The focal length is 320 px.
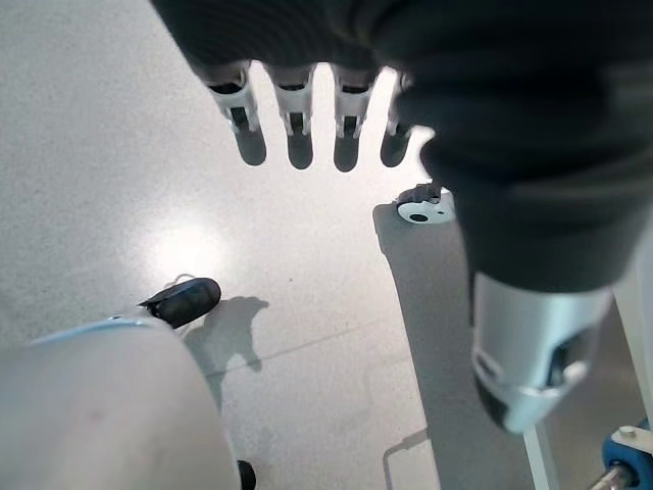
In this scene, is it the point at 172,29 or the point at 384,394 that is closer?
the point at 172,29

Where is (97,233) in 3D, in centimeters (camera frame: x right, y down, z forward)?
(-40.1, -5.2, 54.0)

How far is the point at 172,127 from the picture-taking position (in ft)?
2.031

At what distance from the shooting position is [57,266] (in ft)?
1.674

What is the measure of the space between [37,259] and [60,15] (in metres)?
0.475

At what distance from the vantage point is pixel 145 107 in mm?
608

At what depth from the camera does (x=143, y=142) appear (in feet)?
1.949

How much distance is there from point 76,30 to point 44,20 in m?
0.054

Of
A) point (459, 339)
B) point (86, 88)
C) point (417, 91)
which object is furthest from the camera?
point (459, 339)

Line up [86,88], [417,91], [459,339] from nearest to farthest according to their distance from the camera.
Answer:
[417,91] < [86,88] < [459,339]

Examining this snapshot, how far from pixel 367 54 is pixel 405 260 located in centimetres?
70.9

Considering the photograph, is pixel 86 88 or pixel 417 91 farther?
pixel 86 88

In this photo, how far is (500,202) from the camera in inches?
2.43

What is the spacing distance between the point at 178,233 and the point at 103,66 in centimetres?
35.0

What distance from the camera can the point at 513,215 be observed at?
0.062 metres

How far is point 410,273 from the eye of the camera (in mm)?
771

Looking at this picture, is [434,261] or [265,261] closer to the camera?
[265,261]

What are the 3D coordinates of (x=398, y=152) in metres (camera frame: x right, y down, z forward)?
(0.038, -0.065, 0.184)

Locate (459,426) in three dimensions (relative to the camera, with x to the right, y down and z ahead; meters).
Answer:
(0.299, 0.384, 0.750)

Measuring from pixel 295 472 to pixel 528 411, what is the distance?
2.087 feet

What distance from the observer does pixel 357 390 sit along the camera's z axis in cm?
67.0

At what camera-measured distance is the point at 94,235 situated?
0.537 m

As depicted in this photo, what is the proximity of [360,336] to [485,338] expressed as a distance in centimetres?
62.3
